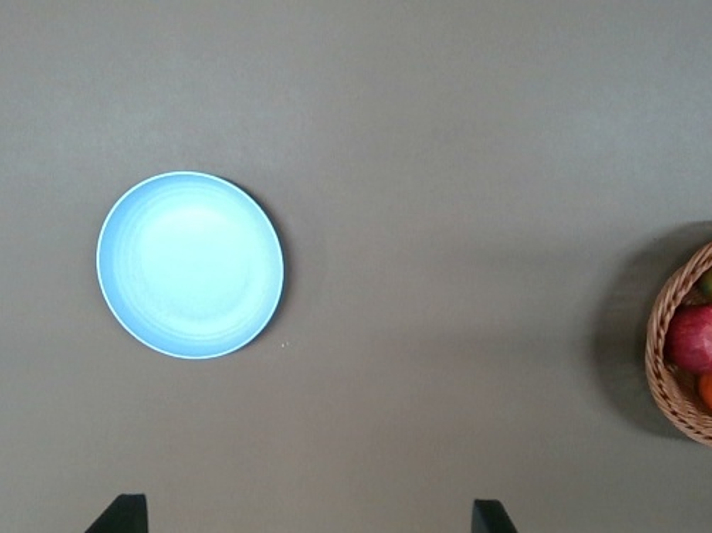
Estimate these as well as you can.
**At the same distance, could all of the apple at (707, 339) be captured in a frame sized to just contain the blue plate at (190, 261)?**
yes

**If someone subtracted the length of the apple at (707, 339) from the length of the blue plate at (190, 261) and got a positive number, did they make an error?**
no

